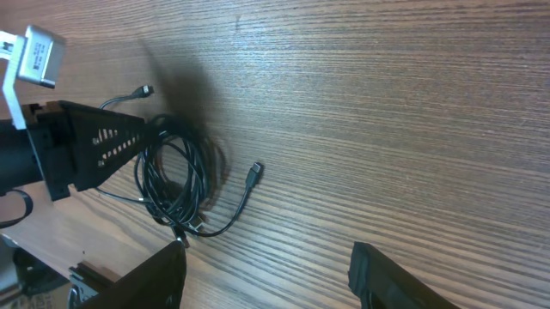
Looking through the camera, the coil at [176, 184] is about 0.312 metres away.
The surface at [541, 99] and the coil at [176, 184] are 0.308 metres apart.
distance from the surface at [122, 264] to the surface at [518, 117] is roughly 0.478 metres
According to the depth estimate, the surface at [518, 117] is 0.158 metres from the camera.
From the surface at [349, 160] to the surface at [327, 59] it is 0.077 metres.
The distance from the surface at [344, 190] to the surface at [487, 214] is 0.091 metres.
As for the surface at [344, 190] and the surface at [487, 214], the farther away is the surface at [344, 190].
